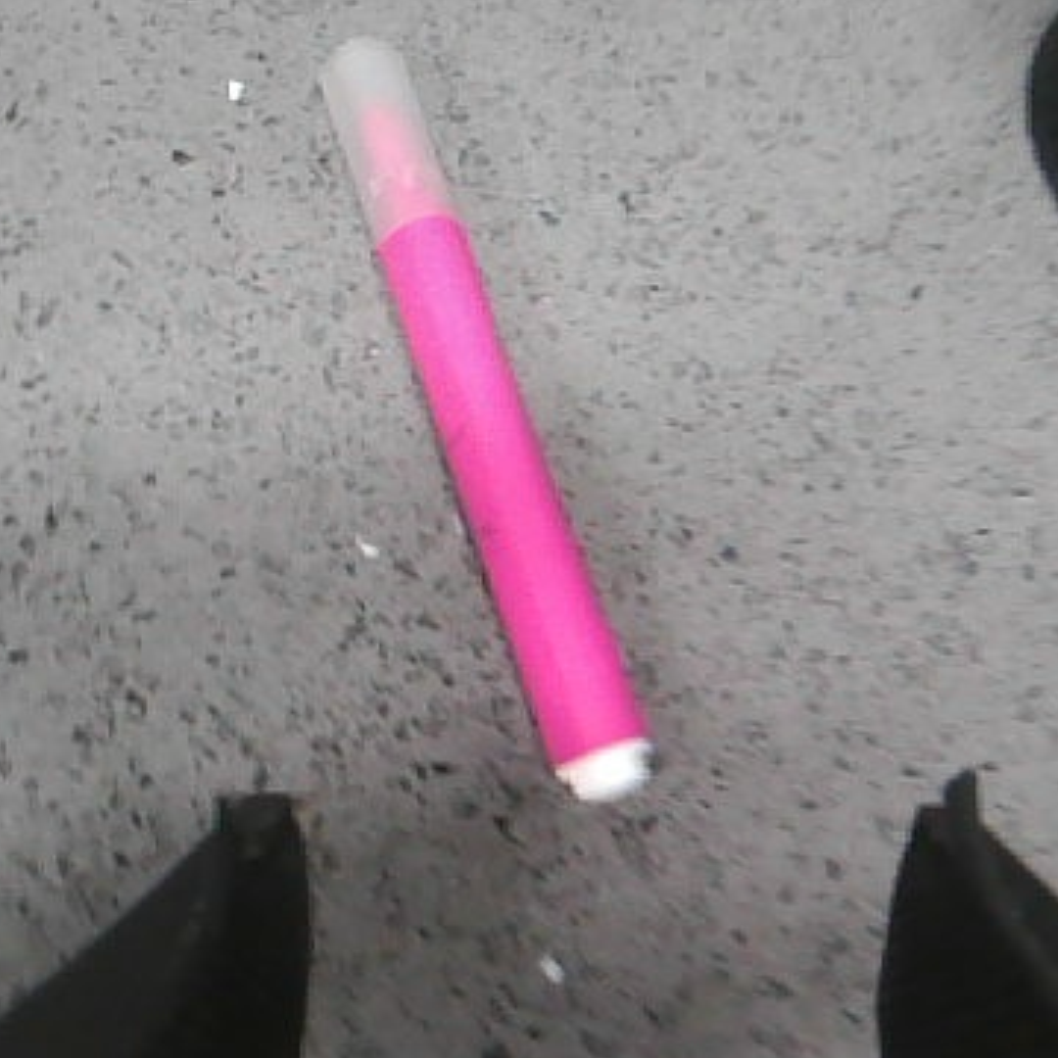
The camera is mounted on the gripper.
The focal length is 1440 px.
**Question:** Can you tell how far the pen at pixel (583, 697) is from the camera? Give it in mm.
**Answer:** I'd estimate 220mm.

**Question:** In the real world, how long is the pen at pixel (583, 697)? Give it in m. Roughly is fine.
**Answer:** Probably 0.14m.

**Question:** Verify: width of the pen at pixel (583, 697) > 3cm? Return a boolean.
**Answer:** false

